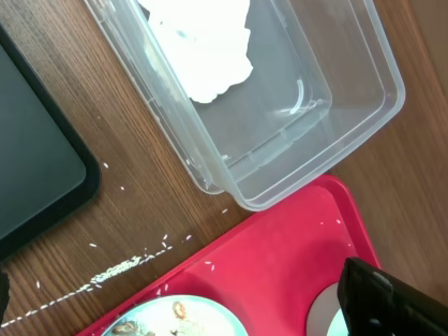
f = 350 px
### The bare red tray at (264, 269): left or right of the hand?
right

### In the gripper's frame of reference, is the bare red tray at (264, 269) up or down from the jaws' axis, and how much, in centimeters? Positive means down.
21.7

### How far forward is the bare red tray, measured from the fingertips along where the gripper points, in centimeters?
22.1

